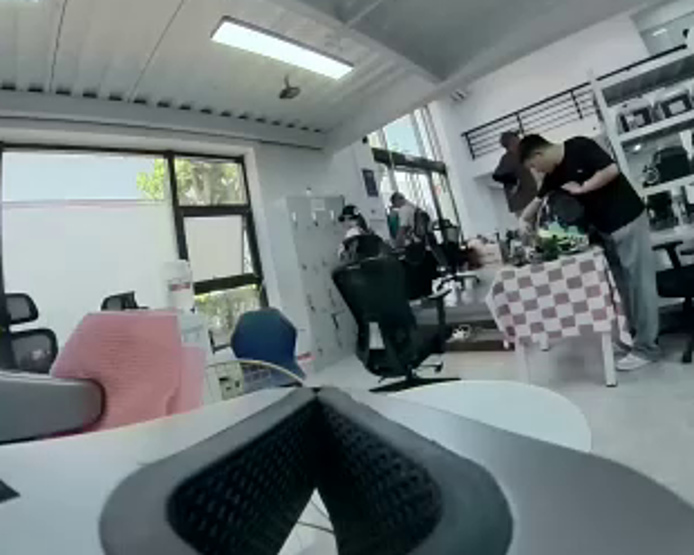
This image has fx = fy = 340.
Say the depth of the spot at (265, 137). (Unit: cm)

about 348 cm

What distance separates the spot at (209, 318) from the camera? (Unit: cm)

about 330 cm

What's the range from the camera to the spot at (614, 204)? (Unit: cm)

about 164 cm

Can you tell me which is farther away, the spot at (218, 215) or the spot at (43, 155)?

the spot at (218, 215)

